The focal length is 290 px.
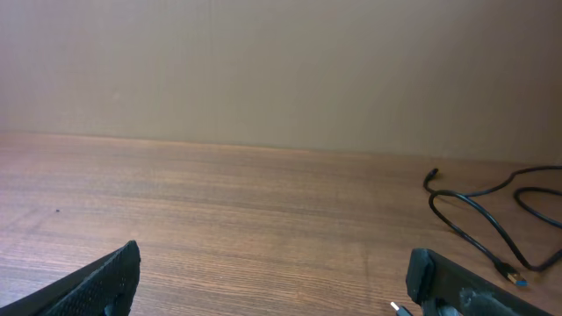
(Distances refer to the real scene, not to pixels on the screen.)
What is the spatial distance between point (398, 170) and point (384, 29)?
0.261 m

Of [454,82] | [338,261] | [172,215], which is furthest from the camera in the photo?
[454,82]

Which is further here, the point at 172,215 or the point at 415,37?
the point at 415,37

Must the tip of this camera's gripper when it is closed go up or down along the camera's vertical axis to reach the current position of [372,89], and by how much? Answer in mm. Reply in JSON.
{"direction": "up", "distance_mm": 168}

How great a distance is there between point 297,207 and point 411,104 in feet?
1.044

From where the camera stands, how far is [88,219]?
0.401 metres

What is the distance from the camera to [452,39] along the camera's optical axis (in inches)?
19.65

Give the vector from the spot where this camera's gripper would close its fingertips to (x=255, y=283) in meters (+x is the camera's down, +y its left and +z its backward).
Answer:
(0.103, 0.024, -0.215)

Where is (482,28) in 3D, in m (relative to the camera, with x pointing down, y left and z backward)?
(-0.222, -0.352, -0.485)

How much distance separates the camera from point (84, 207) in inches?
16.88

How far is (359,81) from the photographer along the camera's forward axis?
55.3 centimetres

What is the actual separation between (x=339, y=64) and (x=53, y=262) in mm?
530

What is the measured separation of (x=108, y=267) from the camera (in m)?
0.077

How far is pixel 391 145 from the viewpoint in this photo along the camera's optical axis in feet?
1.962

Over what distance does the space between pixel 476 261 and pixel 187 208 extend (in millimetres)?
389

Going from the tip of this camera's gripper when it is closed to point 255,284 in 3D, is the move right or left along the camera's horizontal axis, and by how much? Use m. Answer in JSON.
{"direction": "left", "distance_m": 0.024}

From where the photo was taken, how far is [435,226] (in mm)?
397

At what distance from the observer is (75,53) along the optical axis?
1.999 feet

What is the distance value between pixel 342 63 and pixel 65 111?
2.131ft

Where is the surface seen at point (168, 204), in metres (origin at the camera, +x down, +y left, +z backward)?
(0.073, 0.169, -0.435)

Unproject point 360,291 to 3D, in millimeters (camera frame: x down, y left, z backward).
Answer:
(143, -87, -301)

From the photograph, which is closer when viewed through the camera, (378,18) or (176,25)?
(378,18)

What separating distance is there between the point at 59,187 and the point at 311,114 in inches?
18.78

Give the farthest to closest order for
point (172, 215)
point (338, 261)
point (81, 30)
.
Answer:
point (81, 30) > point (172, 215) > point (338, 261)

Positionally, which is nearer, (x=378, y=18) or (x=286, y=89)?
(x=378, y=18)

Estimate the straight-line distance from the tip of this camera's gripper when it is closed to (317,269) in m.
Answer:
0.255

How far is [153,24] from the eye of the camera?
1.839 ft
